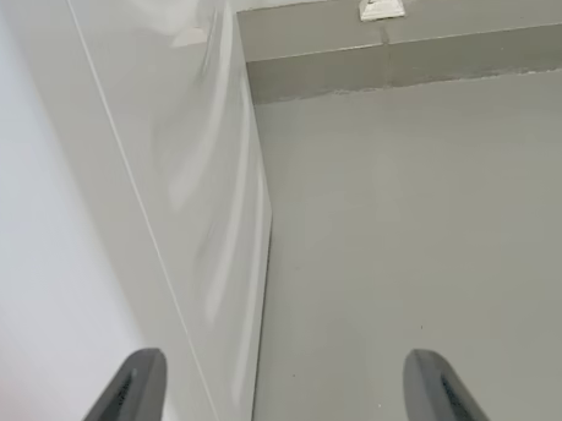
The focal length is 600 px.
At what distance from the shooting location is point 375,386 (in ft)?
1.835

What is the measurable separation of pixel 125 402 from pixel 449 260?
2.114ft

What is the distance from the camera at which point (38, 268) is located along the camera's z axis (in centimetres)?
26.0

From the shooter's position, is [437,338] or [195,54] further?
[437,338]

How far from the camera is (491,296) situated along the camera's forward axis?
638mm

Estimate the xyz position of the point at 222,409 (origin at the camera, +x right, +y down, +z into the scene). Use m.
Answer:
(-0.044, 0.143, 0.416)

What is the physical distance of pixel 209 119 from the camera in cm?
48.8

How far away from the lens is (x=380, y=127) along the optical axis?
0.970 m

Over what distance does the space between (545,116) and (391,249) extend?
0.372 metres

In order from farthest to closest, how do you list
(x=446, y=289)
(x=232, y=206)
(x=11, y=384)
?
(x=446, y=289) → (x=232, y=206) → (x=11, y=384)

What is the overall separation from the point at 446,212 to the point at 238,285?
1.145 ft

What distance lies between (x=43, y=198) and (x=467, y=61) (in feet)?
3.032

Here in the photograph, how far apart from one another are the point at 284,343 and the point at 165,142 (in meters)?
0.325

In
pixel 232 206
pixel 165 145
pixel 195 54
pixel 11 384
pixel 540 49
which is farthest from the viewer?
pixel 540 49

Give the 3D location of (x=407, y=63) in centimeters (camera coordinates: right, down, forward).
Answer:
(20.3, -23.7, 105.2)

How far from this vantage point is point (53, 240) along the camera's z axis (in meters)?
0.251

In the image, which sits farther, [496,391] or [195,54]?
[496,391]

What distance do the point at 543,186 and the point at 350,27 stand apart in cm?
48.2

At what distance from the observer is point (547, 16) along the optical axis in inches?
40.75

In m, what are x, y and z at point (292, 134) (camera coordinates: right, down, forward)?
(0.013, -0.118, 0.998)

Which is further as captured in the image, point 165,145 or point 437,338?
point 437,338

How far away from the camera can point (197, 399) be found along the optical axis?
1.191ft

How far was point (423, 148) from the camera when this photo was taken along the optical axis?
90.4 centimetres
